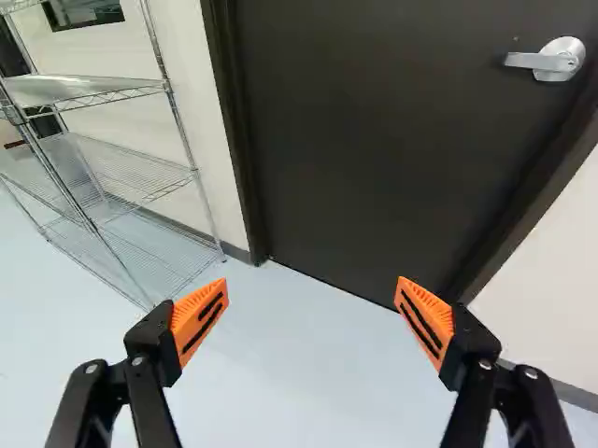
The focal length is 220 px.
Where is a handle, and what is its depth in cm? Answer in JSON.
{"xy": [551, 63], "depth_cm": 38.7}
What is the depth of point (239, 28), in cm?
61.0
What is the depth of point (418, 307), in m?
0.148
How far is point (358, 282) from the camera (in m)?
0.999
